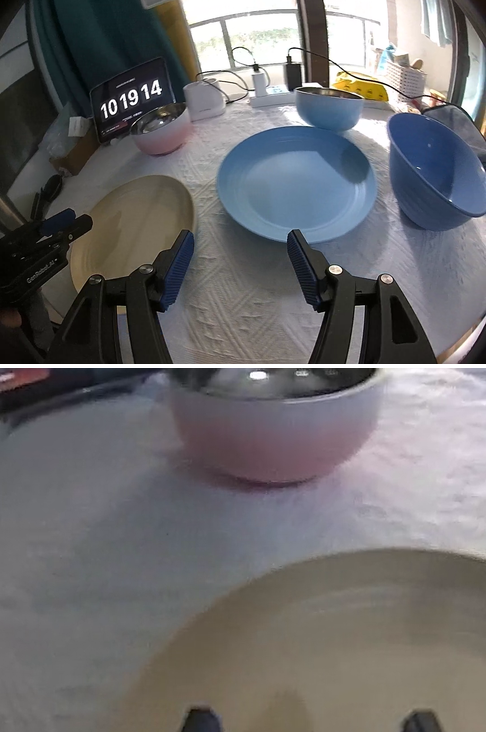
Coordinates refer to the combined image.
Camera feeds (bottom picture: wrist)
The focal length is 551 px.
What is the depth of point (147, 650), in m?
0.220
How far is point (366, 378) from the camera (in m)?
0.290
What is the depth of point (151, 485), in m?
0.300
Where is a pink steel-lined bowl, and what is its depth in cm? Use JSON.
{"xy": [276, 405], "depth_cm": 23.8}
